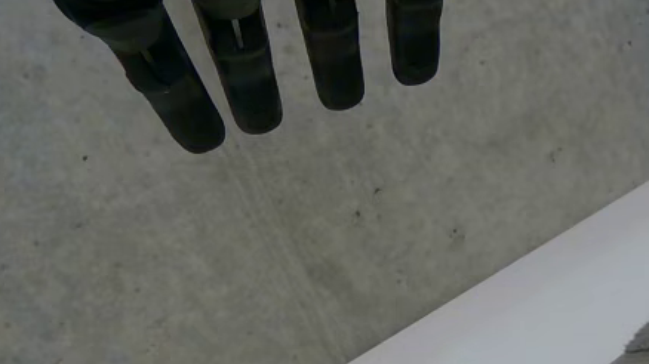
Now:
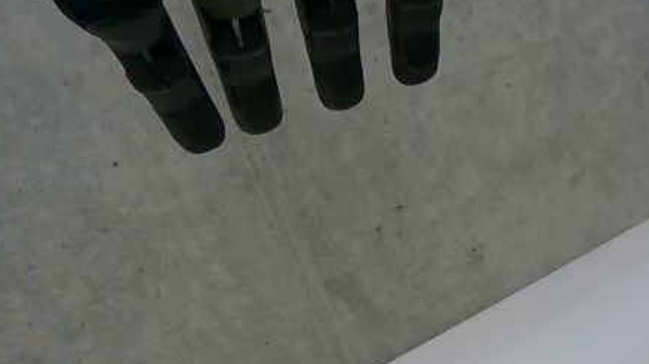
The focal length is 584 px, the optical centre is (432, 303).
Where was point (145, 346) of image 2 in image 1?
[127, 342]
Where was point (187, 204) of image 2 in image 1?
[161, 196]
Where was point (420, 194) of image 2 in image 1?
[397, 176]
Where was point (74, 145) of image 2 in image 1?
[41, 140]
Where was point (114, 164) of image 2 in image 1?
[84, 158]
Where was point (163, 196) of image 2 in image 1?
[136, 188]
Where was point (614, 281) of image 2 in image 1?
[594, 256]
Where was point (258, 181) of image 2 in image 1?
[233, 169]
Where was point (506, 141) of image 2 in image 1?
[481, 119]
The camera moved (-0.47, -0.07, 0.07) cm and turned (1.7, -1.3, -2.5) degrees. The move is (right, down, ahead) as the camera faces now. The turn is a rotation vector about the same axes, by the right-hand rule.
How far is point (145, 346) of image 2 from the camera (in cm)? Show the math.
In image 1: (127, 342)
Lens distortion: small
Without the rotation = (127, 342) rotated by (-1.7, 1.3, 2.5) degrees = (141, 346)
Parallax in x = 141 - 145 = -4 px, too small to triangulate
Depth ≈ 59.2 cm
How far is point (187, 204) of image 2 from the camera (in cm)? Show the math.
In image 1: (161, 196)
Lens distortion: small
Without the rotation = (161, 196) rotated by (-1.7, 1.3, 2.5) degrees = (183, 204)
Parallax in x = 183 - 187 = -4 px, too small to triangulate
Depth ≈ 61.0 cm
